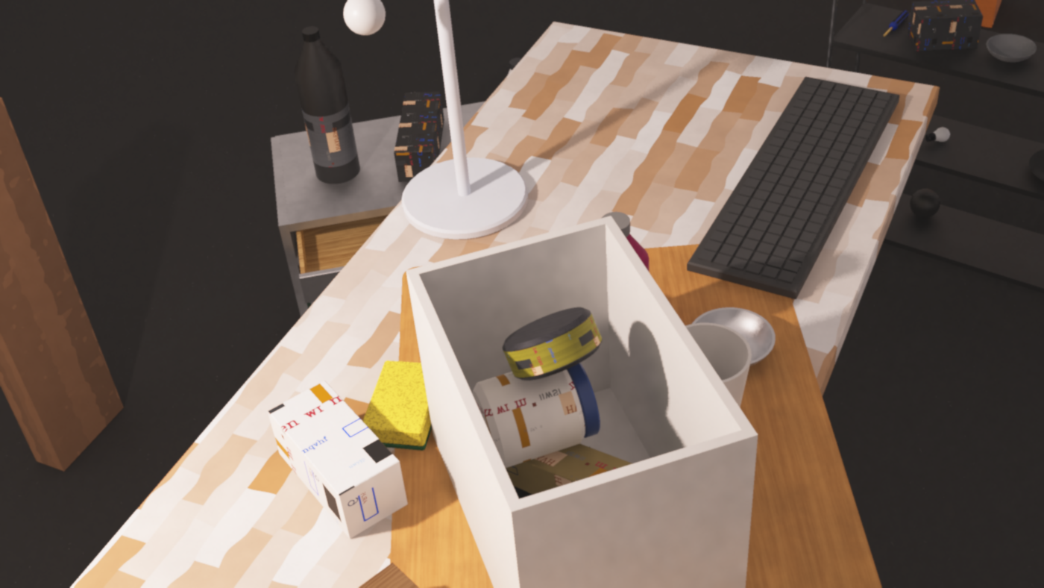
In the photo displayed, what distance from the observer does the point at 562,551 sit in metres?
0.98

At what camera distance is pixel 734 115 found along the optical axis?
5.554 ft

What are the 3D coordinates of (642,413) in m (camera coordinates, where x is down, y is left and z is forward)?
(0.116, -0.117, 1.227)

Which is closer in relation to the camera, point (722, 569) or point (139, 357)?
point (722, 569)

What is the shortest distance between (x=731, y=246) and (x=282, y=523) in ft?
1.96

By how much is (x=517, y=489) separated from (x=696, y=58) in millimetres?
849

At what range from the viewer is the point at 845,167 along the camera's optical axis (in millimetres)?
1559

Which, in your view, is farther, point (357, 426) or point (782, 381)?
point (782, 381)

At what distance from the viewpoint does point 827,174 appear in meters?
1.55

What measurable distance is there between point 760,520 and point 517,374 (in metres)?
0.28

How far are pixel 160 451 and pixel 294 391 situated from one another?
1.30 m

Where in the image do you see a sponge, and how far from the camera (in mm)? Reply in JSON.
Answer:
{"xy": [400, 407], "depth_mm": 1283}

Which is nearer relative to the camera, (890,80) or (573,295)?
(573,295)

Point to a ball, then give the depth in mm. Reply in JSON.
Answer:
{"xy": [364, 16], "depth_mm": 1292}

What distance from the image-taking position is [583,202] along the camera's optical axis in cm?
156.9

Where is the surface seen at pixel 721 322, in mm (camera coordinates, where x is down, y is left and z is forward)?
(31, -217, 1372)

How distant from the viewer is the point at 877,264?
2.82 m

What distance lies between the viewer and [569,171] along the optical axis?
1620 millimetres

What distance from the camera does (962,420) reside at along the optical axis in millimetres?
2456
